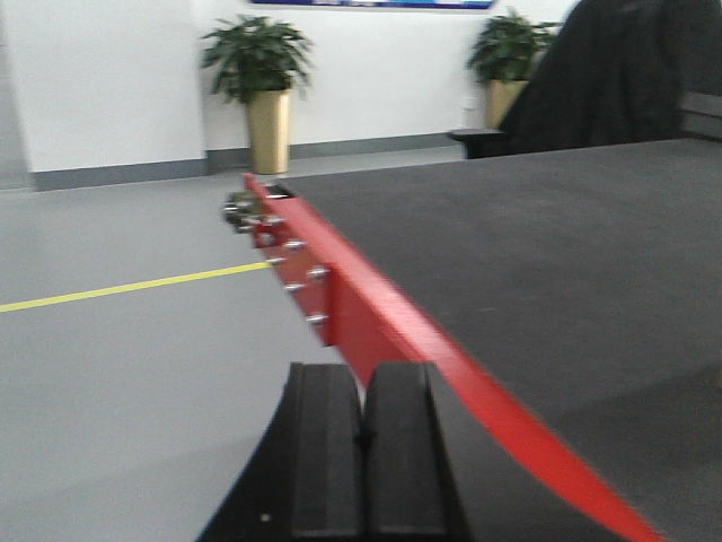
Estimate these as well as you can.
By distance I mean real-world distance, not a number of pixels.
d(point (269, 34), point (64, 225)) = 163.7 cm
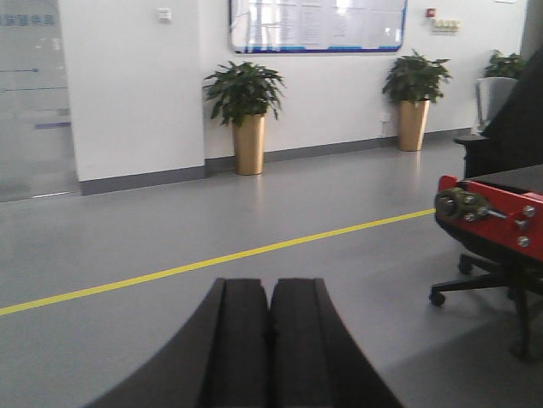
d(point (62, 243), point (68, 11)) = 158.3 cm
